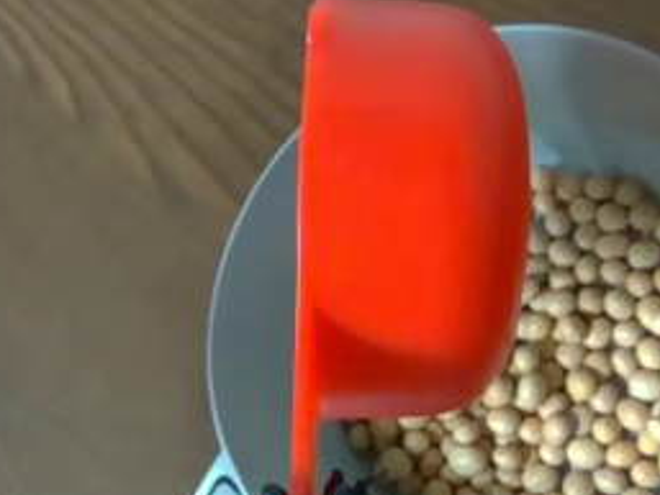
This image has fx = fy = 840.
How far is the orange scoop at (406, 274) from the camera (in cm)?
10.2
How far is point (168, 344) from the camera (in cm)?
31.7
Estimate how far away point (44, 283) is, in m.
0.371
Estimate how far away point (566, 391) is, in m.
0.179
